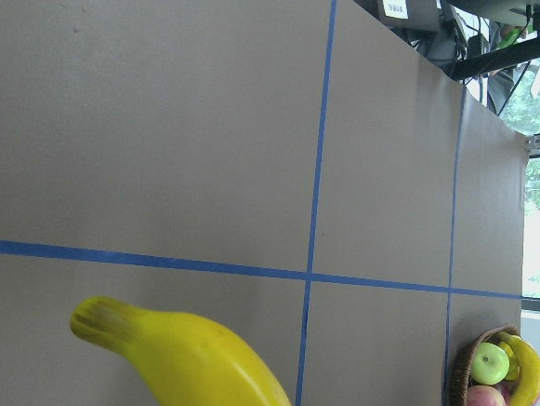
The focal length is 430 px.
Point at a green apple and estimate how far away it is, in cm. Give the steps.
Position in the image: (491, 360)
Endpoints: (487, 384), (494, 344)
Size in the image = sqrt((494 - 487)**2 + (384 - 344)**2) = 41 px
Real size ~ 7.2 cm
Depth = focal length * real size / size in the image = 430 * 7.2 / 41 = 75.5 cm
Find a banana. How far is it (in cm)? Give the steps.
Position in the image: (222, 399)
Endpoints: (161, 405), (234, 333)
Size in the image = sqrt((234 - 161)**2 + (405 - 333)**2) = 103 px
Real size ~ 3.7 cm
Depth = focal length * real size / size in the image = 430 * 3.7 / 103 = 15.4 cm
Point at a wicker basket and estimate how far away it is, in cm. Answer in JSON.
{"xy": [460, 376], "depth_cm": 77.3}
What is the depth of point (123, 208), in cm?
39.0
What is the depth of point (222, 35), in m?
0.465
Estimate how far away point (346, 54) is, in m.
0.606
